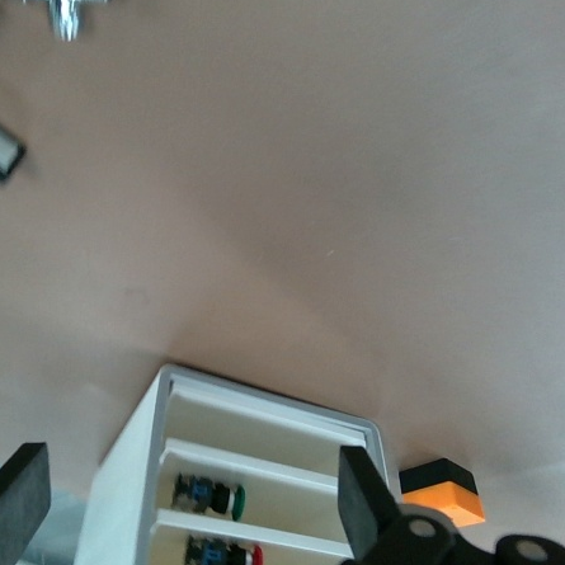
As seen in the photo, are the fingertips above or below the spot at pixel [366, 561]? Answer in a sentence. In the photo, the fingertips are above the spot at pixel [366, 561].
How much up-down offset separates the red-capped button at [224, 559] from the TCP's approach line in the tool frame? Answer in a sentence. The TCP, moving up or down in the tool frame to center on the red-capped button at [224, 559], needs to go 23.6 centimeters down.
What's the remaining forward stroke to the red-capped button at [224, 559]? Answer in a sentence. Depth-wise, along the approach, the red-capped button at [224, 559] lies in front of the fingers by 30.1 centimeters.
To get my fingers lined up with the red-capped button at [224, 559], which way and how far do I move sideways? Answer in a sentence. The left/right displacement of the red-capped button at [224, 559] relative to the tool tip is 0.9 centimeters right.
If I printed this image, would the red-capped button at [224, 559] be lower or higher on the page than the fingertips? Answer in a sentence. In the image, the red-capped button at [224, 559] appears lower than the fingertips.
